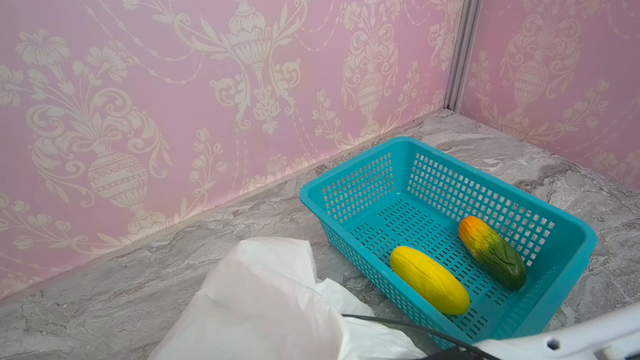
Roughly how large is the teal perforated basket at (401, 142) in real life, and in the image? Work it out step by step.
Physical size ~ 36.5 cm
Edge pixels: (314, 179), (562, 302)
Apparent size = sqrt((562 - 314)**2 + (302 - 179)**2) = 277 px
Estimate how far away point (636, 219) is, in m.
0.553
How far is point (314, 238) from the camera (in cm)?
54.8
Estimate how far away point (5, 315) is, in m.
0.456
